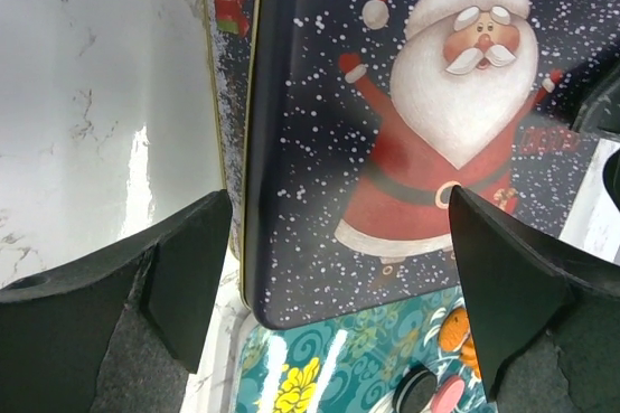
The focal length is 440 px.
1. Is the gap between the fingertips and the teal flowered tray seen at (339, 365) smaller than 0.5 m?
yep
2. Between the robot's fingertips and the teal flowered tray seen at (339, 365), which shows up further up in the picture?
the robot's fingertips
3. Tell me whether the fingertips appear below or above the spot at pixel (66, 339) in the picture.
above
